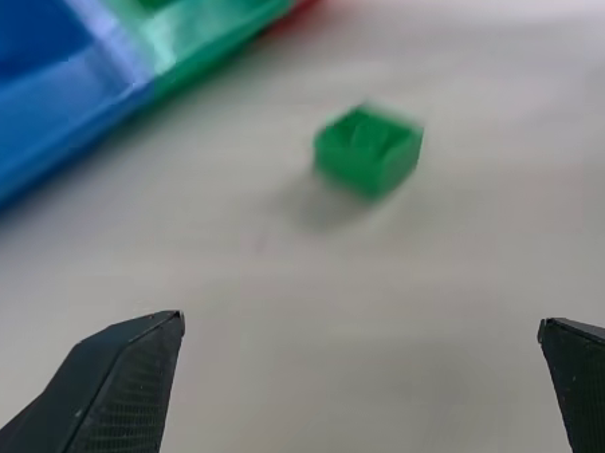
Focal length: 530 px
| the loose green block depth estimate | 8 in. |
